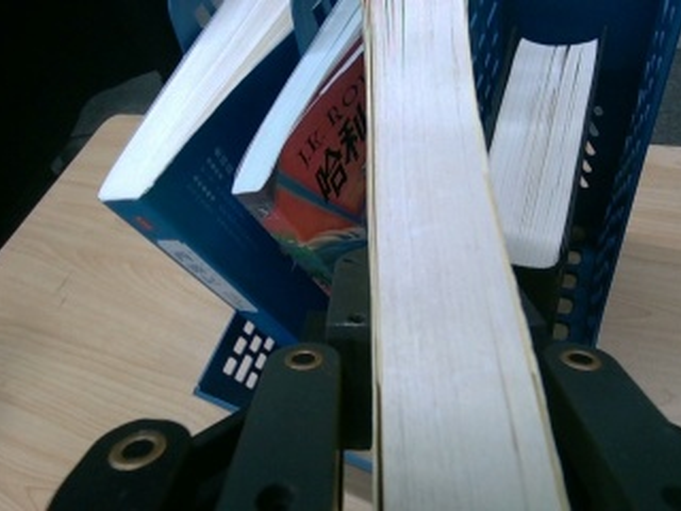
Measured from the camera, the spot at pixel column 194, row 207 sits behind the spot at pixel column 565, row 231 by 6.4 centimetres.
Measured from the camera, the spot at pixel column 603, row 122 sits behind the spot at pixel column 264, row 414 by 23.5 centimetres.
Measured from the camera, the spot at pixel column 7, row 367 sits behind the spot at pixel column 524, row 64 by 29.7 centimetres.
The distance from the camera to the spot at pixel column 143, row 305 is 51.6 centimetres.
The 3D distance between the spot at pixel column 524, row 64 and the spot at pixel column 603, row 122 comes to 10.5 centimetres.
